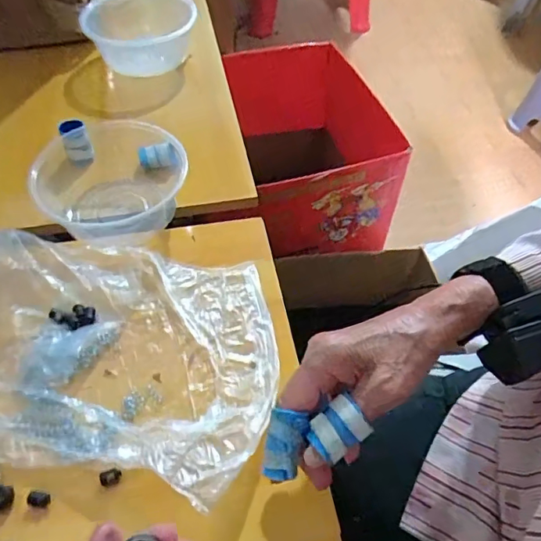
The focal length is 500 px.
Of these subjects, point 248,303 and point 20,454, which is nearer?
point 20,454

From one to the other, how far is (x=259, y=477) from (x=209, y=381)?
83 mm

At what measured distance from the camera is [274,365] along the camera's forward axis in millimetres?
400

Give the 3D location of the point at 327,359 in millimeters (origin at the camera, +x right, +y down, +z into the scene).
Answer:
(33, 52, 294)

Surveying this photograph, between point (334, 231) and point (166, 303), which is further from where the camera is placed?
point (334, 231)

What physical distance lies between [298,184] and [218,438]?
490mm

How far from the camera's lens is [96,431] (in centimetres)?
36.1

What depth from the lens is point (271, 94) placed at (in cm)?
105.6

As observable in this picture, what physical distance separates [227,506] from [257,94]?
0.856 m

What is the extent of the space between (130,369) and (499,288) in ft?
0.925

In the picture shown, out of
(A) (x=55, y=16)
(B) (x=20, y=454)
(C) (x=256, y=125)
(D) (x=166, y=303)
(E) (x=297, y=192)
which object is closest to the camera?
(B) (x=20, y=454)

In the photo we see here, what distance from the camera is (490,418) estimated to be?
403 millimetres

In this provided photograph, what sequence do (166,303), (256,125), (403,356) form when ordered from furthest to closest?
(256,125), (166,303), (403,356)

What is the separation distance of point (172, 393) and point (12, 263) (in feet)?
0.567

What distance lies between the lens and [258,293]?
446 millimetres

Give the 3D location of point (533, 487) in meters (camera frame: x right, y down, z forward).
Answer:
(0.168, 0.139, 0.318)

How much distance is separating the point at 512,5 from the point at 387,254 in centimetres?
147.8

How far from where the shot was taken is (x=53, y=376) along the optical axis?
0.374 metres

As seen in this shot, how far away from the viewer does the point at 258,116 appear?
107.9 centimetres

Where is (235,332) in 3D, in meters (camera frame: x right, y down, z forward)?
(-0.030, 0.053, 0.426)

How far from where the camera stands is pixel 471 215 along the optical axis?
122.2 cm

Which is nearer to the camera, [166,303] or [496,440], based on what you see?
[496,440]

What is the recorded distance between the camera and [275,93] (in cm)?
106.6
